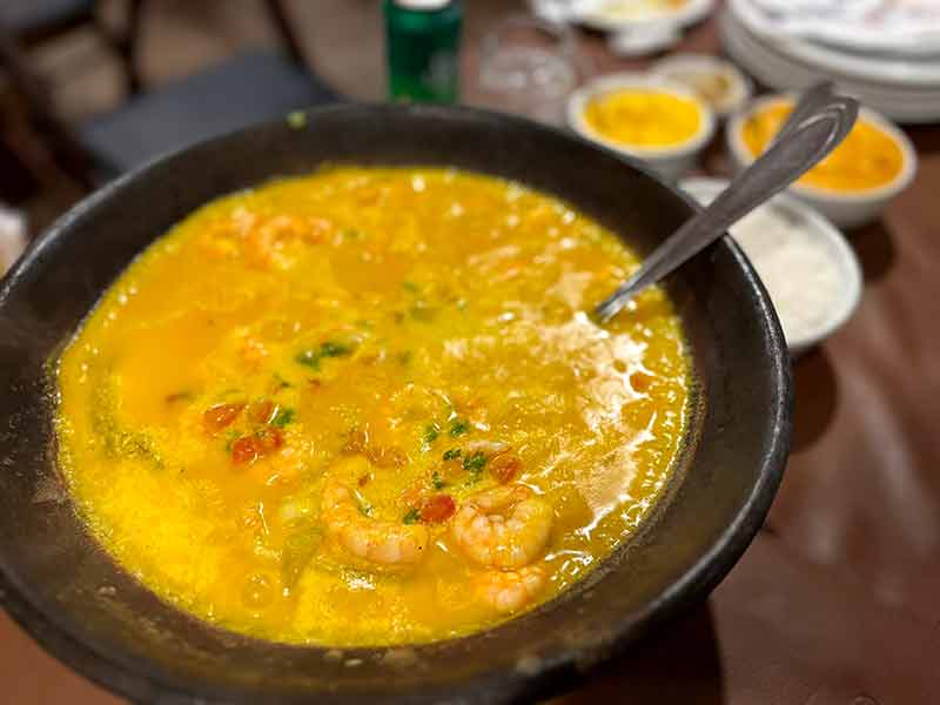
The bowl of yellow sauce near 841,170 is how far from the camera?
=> Somewhere near 30.5 inches.
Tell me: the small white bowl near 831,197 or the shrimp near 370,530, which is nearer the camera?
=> The closer one is the shrimp.
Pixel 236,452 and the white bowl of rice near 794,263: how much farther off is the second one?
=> Approximately 5.7 inches.
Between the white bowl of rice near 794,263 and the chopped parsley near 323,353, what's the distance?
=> 10.6 inches
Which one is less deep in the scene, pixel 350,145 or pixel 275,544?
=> Pixel 275,544, I think.
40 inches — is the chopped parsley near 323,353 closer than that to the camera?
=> Yes
